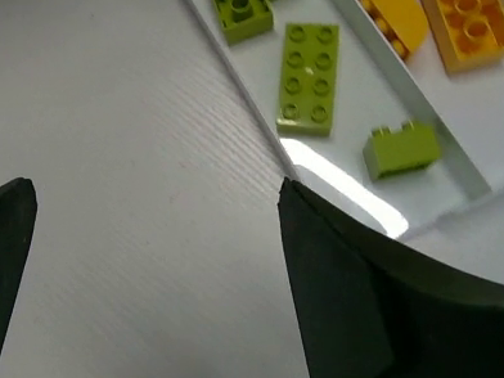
To get the orange lego at (469,25) out of the picture by the shortest sideways route, do I slide it left or right?
Answer: right
Seen from the wrist camera, if the arm fetches the green brick at (313,44) and brings it back to the gripper's starting point, is the trip out a move to the left?
Answer: no
